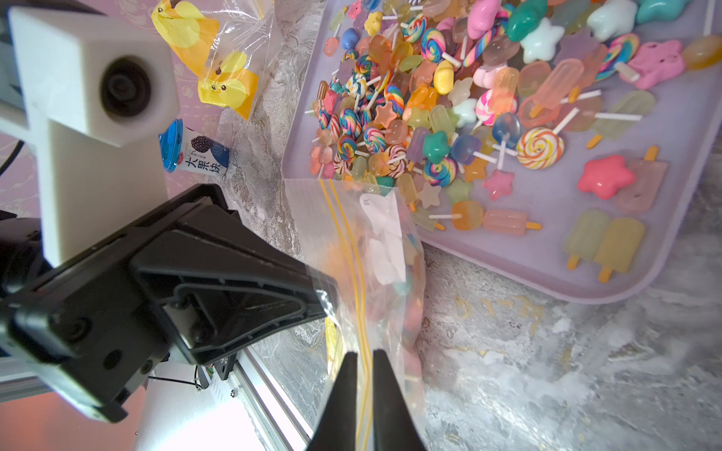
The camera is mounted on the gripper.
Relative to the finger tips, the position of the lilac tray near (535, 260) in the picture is higher.
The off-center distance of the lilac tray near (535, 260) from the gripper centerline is 11.5 cm to the right.
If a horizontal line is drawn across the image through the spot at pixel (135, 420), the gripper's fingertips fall above it.
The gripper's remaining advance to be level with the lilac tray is 7.9 cm.
